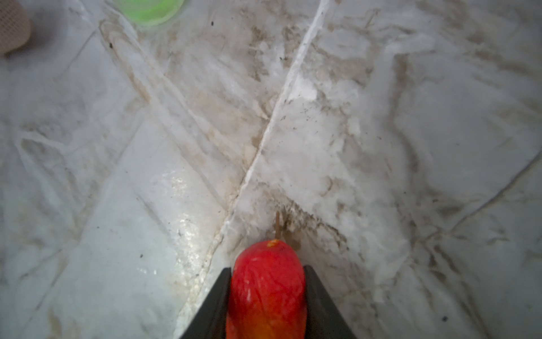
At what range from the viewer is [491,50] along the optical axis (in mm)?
115

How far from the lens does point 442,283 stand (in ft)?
0.325

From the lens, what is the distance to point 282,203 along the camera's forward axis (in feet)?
0.366

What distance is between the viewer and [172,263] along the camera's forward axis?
0.112 meters

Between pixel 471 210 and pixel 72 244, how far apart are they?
0.767ft

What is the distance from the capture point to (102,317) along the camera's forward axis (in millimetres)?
111

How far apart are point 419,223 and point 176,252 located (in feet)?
0.455

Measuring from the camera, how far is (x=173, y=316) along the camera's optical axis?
4.23 inches

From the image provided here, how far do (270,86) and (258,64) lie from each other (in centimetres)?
1.7

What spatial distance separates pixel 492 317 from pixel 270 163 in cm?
13.4

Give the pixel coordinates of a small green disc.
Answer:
(150, 10)

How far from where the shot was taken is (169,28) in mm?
136

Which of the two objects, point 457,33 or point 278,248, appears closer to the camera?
point 278,248

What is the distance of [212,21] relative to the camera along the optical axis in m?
0.134

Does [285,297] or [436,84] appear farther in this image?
[436,84]

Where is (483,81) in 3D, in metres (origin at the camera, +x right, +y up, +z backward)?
(0.128, 0.047, -0.113)

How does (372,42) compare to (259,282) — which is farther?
(372,42)

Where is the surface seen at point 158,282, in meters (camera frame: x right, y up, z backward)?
(-0.063, -0.063, -0.111)
